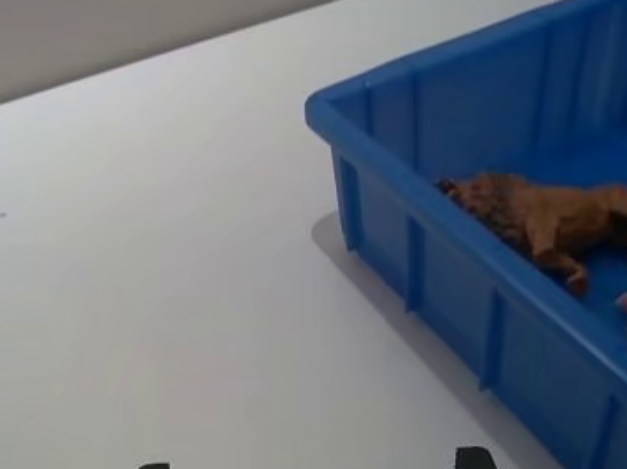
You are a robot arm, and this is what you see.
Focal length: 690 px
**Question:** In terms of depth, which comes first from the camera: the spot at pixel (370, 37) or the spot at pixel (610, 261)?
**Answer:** The spot at pixel (610, 261).

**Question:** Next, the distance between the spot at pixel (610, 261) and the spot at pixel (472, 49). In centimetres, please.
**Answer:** 10 centimeters.

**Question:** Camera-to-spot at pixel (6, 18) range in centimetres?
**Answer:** 44 centimeters.

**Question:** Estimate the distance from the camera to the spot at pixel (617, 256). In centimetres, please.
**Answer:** 29 centimeters.

